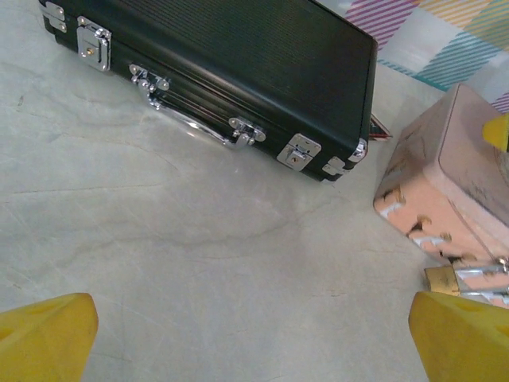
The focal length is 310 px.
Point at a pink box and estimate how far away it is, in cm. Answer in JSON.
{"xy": [442, 192], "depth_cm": 26.9}
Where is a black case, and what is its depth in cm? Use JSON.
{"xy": [264, 72], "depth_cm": 26.6}
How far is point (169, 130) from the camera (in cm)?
28.8
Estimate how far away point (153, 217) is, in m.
0.246
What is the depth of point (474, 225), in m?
0.278
